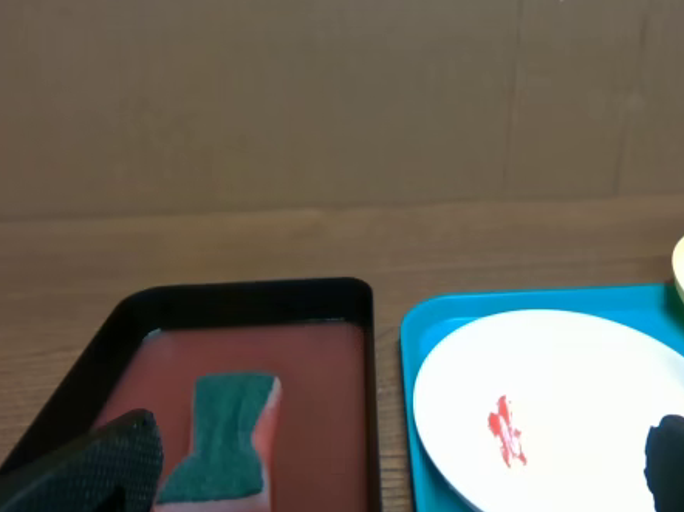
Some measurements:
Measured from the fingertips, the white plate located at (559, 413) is 25.1 cm away.
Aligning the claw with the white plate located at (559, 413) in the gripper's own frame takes 9.7 cm right and 15.5 cm down.
